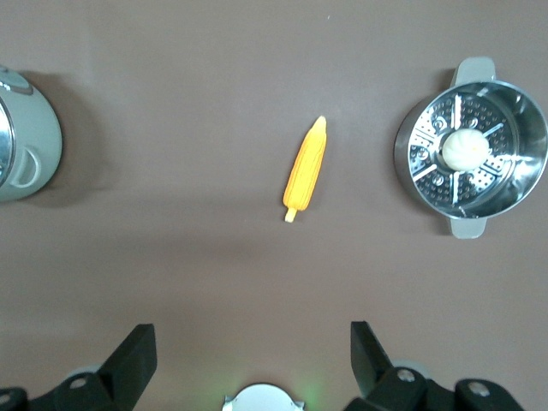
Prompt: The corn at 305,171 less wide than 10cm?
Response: Yes

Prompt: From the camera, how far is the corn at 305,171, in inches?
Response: 24.2in

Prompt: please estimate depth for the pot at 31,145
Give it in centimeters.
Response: 56.1cm

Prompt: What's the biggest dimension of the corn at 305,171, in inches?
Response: 8.3in

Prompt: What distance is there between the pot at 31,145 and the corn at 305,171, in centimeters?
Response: 47.7cm

